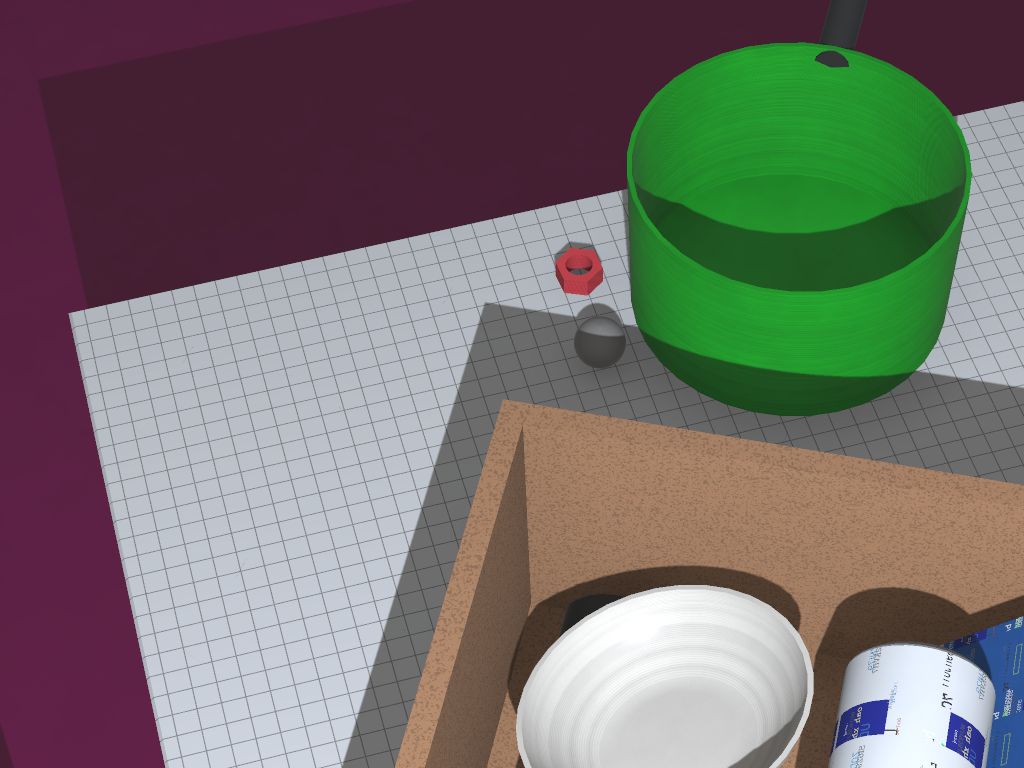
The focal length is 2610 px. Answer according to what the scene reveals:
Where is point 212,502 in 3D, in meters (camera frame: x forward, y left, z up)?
(1.522, 0.175, -0.069)

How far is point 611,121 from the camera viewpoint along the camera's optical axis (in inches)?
116.83

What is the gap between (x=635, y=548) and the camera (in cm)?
140.2

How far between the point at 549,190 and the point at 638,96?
6.93 inches

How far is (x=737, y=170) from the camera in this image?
1653 mm

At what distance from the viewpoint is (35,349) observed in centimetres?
278.8

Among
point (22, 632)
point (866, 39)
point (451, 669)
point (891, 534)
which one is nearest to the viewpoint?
point (451, 669)

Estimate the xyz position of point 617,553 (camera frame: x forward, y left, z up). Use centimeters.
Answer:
(140.9, -5.7, -9.2)

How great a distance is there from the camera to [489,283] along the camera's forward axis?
1.62 metres

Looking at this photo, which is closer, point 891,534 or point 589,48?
point 891,534

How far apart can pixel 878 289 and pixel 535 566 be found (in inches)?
9.75

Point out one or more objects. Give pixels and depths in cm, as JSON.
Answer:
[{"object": "pot", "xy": [795, 215], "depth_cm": 163.9}, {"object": "nut", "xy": [579, 262], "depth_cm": 161.8}]

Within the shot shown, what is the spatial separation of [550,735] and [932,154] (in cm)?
46.1

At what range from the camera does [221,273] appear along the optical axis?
2845 mm

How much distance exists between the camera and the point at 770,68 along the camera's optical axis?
5.214 ft

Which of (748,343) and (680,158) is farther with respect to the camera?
(680,158)

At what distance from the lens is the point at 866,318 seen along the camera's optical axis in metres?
1.48

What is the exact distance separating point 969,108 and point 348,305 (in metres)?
1.51
